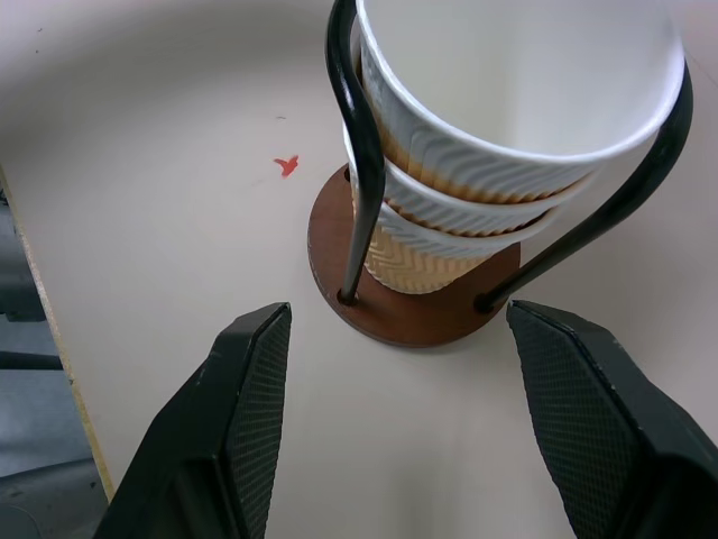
**Question:** Is the spot at pixel <422, 405> further away from the camera than the top cup near <511, 84>?
**Answer:** Yep

**Question:** What's the distance from my viewpoint to the spot at pixel <86, 165>? Tell me briefly.
**Answer:** 22.9 cm.

**Question:** Kindly provide the distance between the spot at pixel <174, 177> and the top cup near <511, 84>. Tell me briefly.
**Answer:** About 16.7 cm, straight-line.

**Question:** depth from camera for the spot at pixel <310, 209>
Answer in a sentence.
**Answer:** That's 22.9 cm.

**Question:** In three-dimensional space, how far apart are the spot at pixel <79, 131> and the spot at pixel <217, 348>? Answer in a sentence.
**Answer:** That's roughly 22.0 cm.

**Question:** How far are the spot at pixel <61, 323> and the spot at pixel <422, 405> from each other? Answer in a sentence.
**Answer:** My estimate is 17.1 cm.

